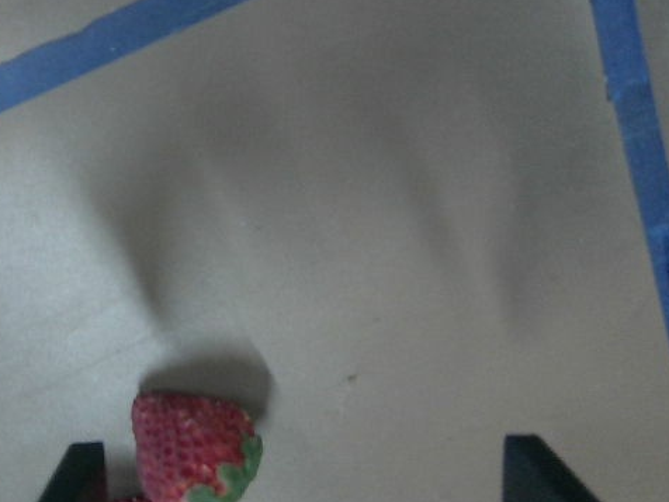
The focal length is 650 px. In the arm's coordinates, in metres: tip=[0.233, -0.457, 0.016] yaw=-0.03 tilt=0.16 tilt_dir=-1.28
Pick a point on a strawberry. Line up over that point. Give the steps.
Strawberry: at (197, 442)
Going straight down, the gripper lands at: (290, 400)
Gap right in the image ≈ -0.025 m
Gap up in the image ≈ 0.003 m
Image right, in the arm's axes = (cos(yaw), sin(yaw)) = (cos(-0.03), sin(-0.03)) = (1.000, -0.030)
Image up, in the arm's axes = (-sin(yaw), cos(yaw)) = (0.030, 1.000)
Move = gap right · image right + gap up · image up = -0.025 · (1.000, -0.030) + 0.003 · (0.030, 1.000) = (-0.025, 0.004) m
Goal = tip + move = (0.233, -0.457) + (-0.025, 0.004) = (0.208, -0.453) m
Distance to move = √((-0.025)² + 0.004²) = 0.025 m
Lined up before the move (within 0.02 m)? 0.025 ≥ 0.02, so no
